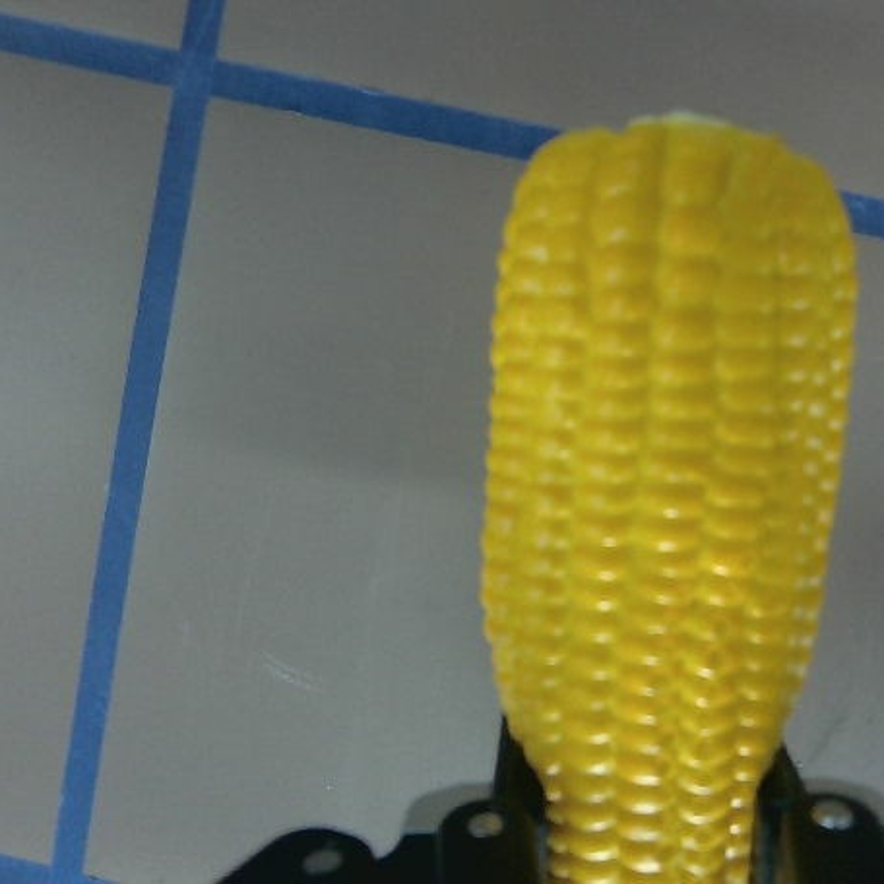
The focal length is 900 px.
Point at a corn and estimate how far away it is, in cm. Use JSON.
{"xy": [677, 301], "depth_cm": 10.9}
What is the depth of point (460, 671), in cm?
25.4
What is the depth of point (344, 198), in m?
0.240
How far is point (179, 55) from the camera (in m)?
0.237
